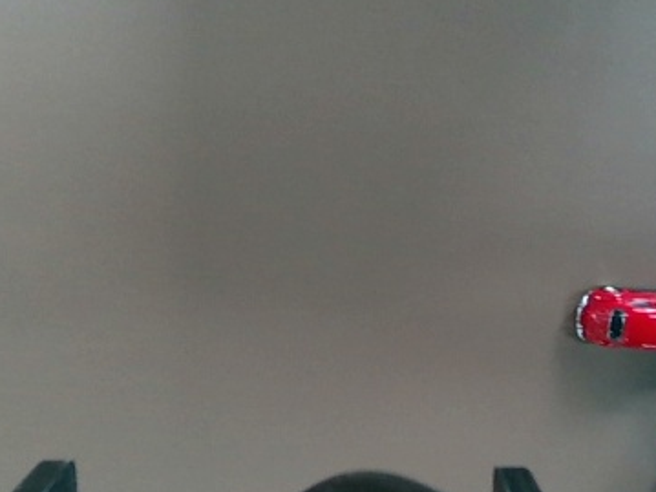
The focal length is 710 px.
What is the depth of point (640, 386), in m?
0.565
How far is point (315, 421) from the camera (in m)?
0.567
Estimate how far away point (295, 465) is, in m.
0.576
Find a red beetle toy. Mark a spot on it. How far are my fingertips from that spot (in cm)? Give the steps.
Where the fingertips would meet: at (290, 479), depth ≈ 16.4 cm
Red beetle toy: at (614, 319), depth ≈ 52.3 cm
Forward = object depth - fingertip depth = 52.3 - 16.4 = 35.9 cm
Right of the fingertips ≈ 21.7 cm
Down from the fingertips ≈ 1.2 cm
Total distance = √(forward² + right² + down²) = √(35.9² + 21.7² + 1.2²) = 42.0 cm
